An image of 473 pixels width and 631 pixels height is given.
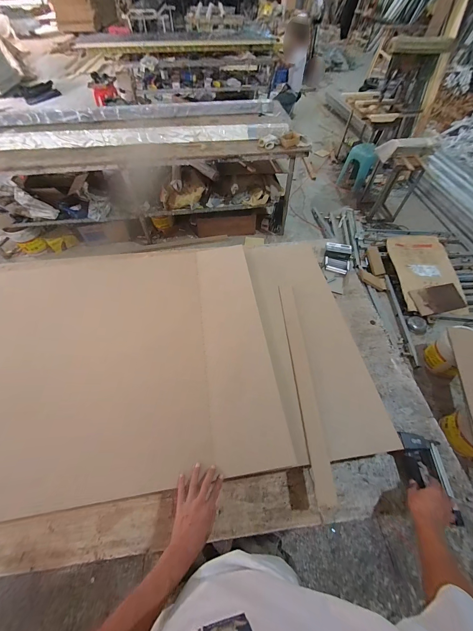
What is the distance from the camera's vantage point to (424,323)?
2.028 meters

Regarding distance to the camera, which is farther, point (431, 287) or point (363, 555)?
point (431, 287)

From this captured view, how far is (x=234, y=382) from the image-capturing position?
0.706 m

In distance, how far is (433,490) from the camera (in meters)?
0.595

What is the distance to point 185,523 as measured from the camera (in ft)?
1.708

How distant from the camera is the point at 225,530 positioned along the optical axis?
628 mm

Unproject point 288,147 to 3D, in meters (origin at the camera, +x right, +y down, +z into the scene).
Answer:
(0.430, -1.397, 1.984)

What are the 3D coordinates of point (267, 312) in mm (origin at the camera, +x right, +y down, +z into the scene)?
(114, -12, 886)

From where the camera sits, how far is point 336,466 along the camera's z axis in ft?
2.309

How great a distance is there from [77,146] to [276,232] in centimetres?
191.3

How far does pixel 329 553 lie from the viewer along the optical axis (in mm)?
1215

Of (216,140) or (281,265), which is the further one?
(216,140)

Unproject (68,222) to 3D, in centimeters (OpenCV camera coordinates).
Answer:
(-151.1, -84.1, 214.7)

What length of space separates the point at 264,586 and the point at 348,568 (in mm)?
1285

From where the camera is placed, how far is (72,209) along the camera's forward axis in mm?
2109

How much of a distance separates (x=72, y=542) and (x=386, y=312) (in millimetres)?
2391

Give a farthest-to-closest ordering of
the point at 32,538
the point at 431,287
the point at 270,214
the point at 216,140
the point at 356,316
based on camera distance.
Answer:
the point at 270,214 → the point at 431,287 → the point at 216,140 → the point at 356,316 → the point at 32,538

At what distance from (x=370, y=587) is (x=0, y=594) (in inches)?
70.34

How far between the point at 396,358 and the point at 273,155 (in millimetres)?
1835

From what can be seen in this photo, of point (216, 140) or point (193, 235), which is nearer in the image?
point (216, 140)

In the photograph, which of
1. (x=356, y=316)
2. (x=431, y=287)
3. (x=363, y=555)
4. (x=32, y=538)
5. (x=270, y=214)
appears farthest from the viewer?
(x=270, y=214)

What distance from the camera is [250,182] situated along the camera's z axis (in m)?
2.420

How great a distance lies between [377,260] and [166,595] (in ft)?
8.663
